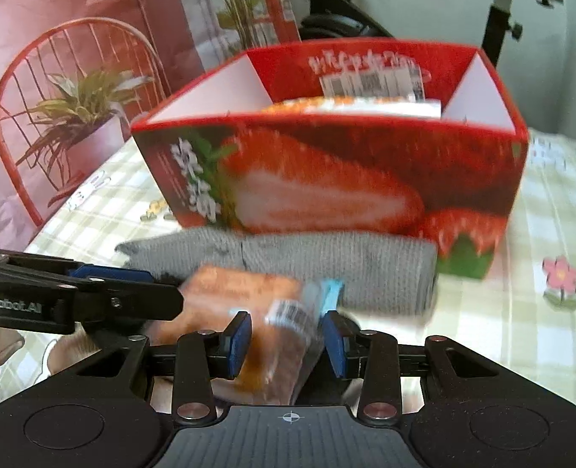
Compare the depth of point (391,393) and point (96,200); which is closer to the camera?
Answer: Point (391,393)
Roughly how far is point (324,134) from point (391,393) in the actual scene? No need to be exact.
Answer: 0.15 m
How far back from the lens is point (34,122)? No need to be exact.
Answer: 0.44 m
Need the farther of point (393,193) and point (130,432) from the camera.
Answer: Point (393,193)
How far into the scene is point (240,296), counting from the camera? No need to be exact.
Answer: 0.19 m
